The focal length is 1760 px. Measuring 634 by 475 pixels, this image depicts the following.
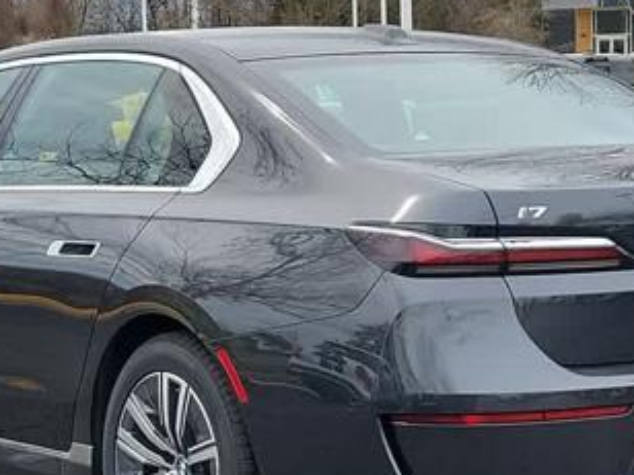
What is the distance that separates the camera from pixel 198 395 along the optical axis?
4672 millimetres

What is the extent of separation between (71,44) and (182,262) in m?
1.30

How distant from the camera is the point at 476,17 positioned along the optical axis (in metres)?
59.4

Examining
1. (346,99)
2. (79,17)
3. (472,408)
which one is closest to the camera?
(472,408)

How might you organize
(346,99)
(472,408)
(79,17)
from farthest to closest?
(79,17)
(346,99)
(472,408)

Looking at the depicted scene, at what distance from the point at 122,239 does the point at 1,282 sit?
1.93 feet

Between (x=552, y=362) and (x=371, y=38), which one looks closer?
(x=552, y=362)

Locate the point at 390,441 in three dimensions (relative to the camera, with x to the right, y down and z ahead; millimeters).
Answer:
(176, 491, 4232)

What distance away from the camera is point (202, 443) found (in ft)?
15.5

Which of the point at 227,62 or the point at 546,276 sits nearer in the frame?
the point at 546,276

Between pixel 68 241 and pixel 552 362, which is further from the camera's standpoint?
pixel 68 241

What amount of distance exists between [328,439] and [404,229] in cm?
55

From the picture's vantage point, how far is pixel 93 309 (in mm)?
5003

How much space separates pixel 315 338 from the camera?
14.2 feet

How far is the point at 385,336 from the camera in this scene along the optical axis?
419 cm

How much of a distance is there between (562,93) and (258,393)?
59.7 inches

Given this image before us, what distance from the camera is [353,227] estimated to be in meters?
4.35

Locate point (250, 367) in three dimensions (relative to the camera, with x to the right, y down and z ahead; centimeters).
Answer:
(-17, 33, 449)

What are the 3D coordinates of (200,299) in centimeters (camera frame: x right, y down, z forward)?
(-31, 16, 464)

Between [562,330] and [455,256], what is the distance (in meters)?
0.31

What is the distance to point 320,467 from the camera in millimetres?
4348

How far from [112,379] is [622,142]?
1606 millimetres

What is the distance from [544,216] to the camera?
4221 mm
